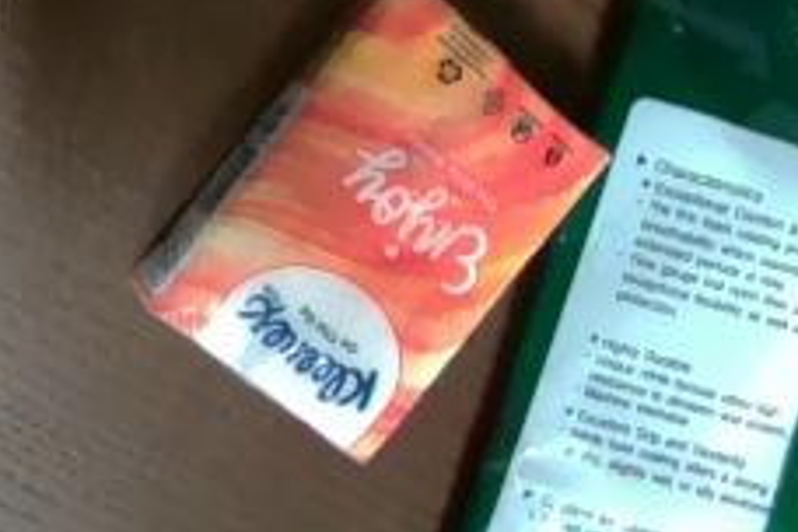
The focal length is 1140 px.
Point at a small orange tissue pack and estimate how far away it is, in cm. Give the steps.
Location: (334, 264)
Endpoints: (242, 376), (506, 59)
Span in pixels = √((506 − 242)² + (376 − 59)²) = 413 px
Physical span ≈ 7.4 cm
Depth = focal length × physical span ÷ span in pixels = 1140 × 7.4 ÷ 413 = 20.4 cm
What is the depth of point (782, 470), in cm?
22.1
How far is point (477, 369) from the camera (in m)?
0.24
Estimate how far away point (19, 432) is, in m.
0.23
